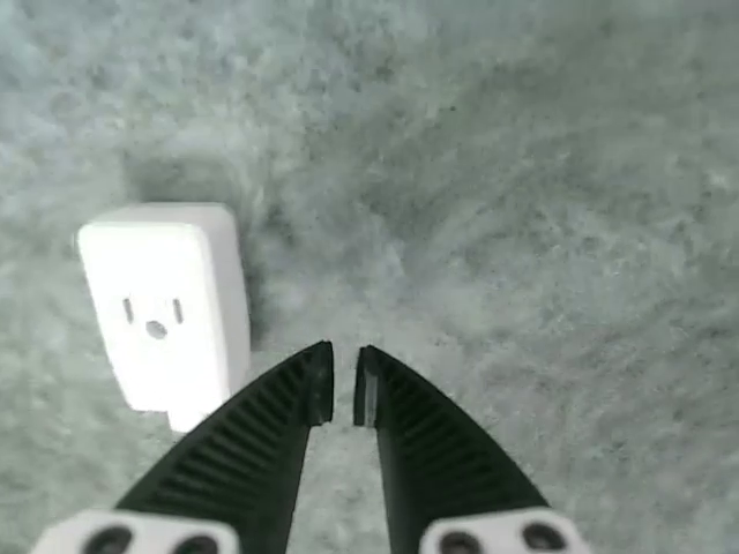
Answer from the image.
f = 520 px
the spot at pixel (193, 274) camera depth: 117 millimeters
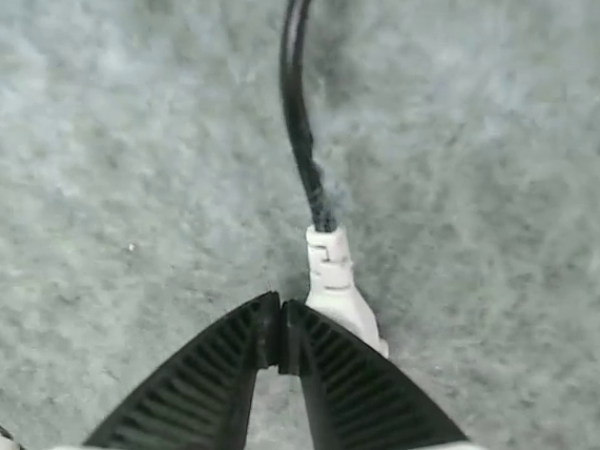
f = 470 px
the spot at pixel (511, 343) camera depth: 118 millimeters
